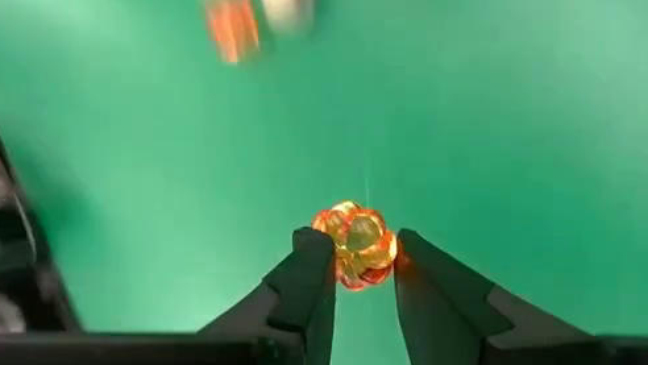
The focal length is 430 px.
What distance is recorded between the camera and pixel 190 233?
0.732ft

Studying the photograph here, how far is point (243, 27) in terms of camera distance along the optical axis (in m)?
0.197

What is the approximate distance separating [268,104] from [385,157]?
0.062 meters

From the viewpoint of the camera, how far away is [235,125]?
0.204 metres

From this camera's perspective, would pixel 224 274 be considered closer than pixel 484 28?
No

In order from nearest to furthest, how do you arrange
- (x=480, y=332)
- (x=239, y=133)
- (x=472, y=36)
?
(x=480, y=332), (x=472, y=36), (x=239, y=133)

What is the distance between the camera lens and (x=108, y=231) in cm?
25.5

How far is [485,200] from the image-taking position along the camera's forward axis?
0.482 ft

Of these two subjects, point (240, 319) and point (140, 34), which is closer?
point (240, 319)

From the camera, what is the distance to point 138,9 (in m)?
0.229

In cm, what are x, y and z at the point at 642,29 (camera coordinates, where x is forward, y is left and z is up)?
(12.5, -9.5, 4.6)

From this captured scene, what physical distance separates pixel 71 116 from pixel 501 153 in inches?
9.89

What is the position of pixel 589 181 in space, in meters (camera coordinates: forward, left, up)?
(0.131, -0.082, 0.000)

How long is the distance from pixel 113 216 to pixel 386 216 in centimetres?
17.3

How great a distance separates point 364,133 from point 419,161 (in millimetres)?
26

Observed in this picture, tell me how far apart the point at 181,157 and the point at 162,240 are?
48mm

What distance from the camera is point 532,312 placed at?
64 mm

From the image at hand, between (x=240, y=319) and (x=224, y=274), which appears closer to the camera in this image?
(x=240, y=319)

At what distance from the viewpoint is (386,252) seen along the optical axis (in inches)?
3.95

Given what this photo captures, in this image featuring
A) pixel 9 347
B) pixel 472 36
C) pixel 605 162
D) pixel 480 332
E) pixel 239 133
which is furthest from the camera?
pixel 239 133

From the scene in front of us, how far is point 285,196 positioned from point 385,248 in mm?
98

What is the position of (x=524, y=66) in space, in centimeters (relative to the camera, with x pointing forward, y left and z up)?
(14.1, -6.7, 3.9)

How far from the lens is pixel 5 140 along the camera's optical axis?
30.3cm
